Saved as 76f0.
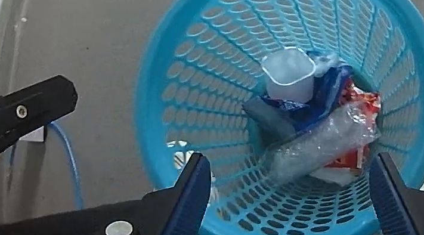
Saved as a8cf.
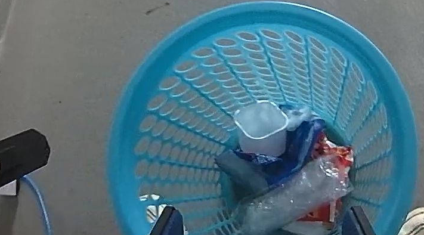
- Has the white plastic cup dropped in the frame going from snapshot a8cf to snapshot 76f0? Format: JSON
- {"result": "no"}
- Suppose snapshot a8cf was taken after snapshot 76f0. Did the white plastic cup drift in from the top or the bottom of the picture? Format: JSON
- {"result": "the top"}
